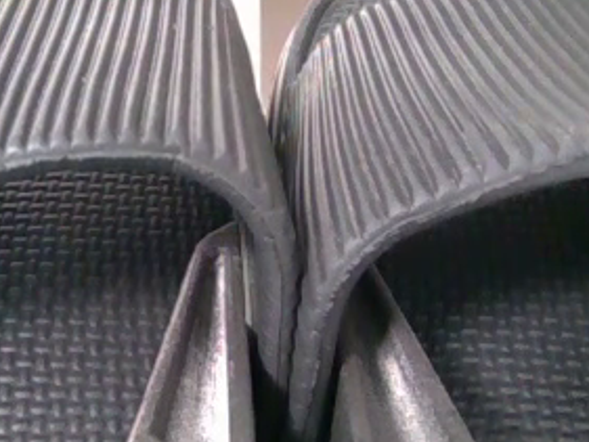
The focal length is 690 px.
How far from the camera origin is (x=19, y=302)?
0.111 meters

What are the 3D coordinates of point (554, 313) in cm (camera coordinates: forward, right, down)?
(12.3, 4.4, 1.6)

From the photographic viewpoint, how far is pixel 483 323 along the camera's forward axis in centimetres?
11.9

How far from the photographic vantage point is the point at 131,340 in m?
0.108

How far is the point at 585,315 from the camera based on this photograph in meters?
0.125

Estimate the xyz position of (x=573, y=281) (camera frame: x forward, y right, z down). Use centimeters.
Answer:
(12.8, 4.9, 1.1)

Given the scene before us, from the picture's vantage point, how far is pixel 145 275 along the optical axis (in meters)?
0.120

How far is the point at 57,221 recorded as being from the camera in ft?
0.407

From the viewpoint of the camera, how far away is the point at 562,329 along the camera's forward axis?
0.122 m

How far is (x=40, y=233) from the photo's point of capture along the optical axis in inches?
4.81

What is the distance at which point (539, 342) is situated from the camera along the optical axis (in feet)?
0.389
